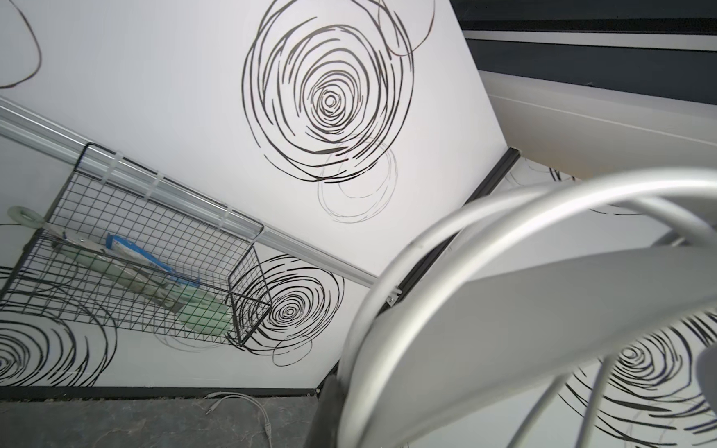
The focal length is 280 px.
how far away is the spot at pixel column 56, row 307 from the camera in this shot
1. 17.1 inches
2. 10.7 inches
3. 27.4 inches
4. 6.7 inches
1
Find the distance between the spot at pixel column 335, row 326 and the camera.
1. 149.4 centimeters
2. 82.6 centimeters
2
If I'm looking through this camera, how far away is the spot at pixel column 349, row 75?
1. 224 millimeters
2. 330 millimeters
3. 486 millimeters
3
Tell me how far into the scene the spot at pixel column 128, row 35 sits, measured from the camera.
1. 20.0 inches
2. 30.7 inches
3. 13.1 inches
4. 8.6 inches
3
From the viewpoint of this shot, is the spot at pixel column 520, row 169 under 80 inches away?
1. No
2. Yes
2
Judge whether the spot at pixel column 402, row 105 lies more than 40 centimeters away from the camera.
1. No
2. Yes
2
